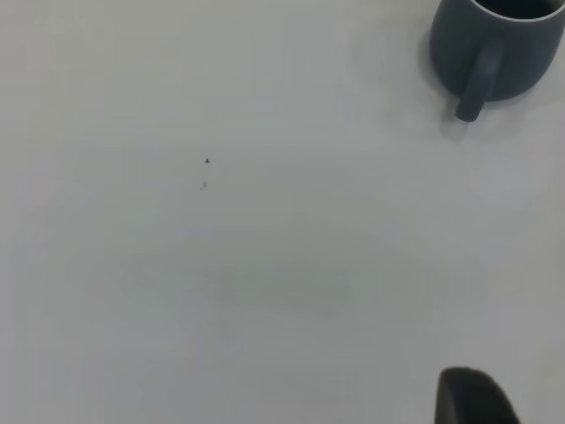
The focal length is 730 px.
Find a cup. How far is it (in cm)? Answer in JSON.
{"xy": [500, 24], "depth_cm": 50.1}
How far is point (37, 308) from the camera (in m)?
0.507
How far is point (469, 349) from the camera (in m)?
0.483
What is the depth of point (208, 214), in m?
0.533
